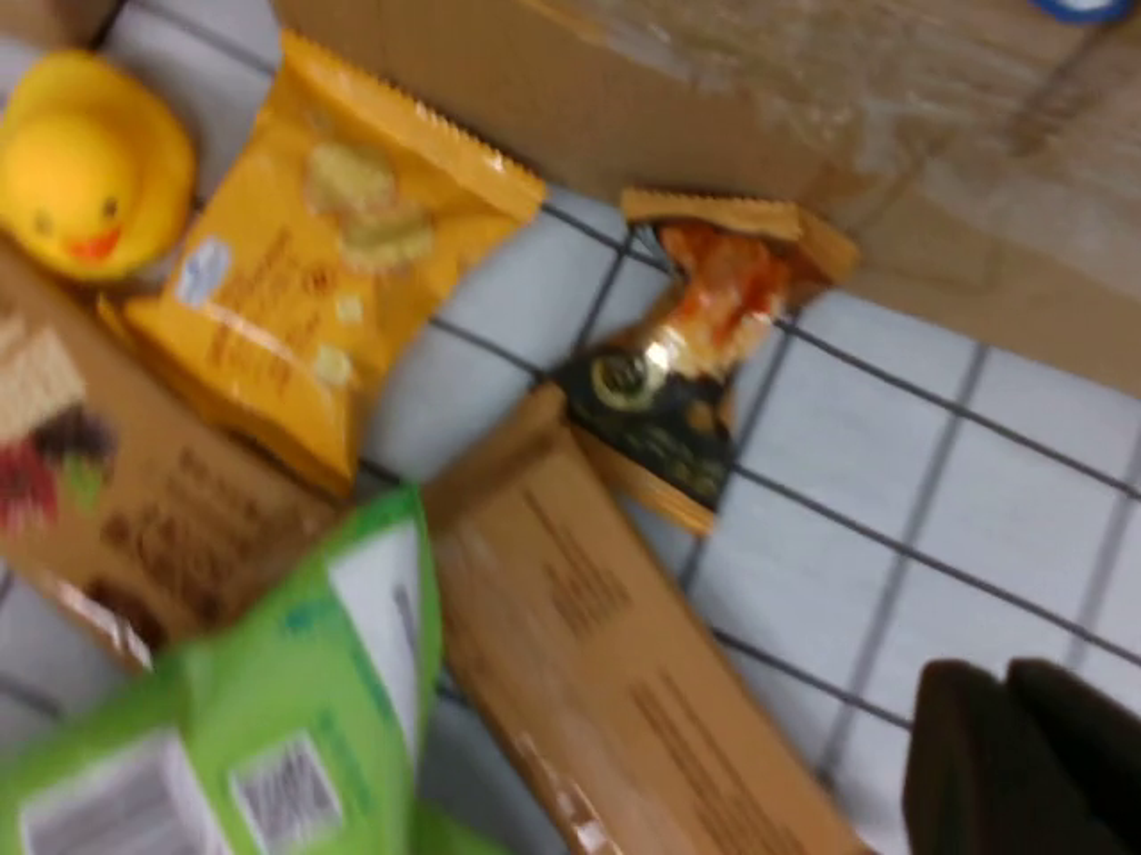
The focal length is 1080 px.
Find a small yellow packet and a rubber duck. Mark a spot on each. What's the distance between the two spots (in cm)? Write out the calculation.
Small yellow packet: at (312, 250), depth ≈ 25.5 cm
Rubber duck: at (90, 161), depth ≈ 24.0 cm
Gap across the image ≈ 4.8 cm
Depth gap = 25.5 - 24.0 = 1.5 cm
Distance = √(gap across the image² + depth gap²) = √(4.8² + 1.5²) = 5.0 cm
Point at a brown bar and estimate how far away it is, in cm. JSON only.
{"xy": [624, 677], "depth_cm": 24.7}
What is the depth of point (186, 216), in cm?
26.6
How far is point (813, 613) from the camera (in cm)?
27.3
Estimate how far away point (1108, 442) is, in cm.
29.0
